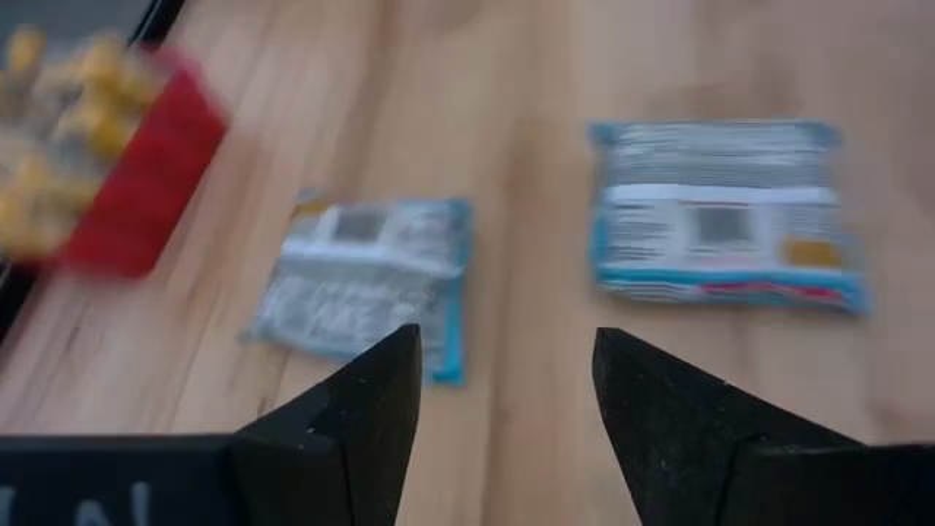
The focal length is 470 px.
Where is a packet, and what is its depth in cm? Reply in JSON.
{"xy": [716, 227], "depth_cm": 25.2}
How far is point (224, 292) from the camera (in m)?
0.338
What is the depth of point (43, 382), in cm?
33.5
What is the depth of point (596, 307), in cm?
28.1
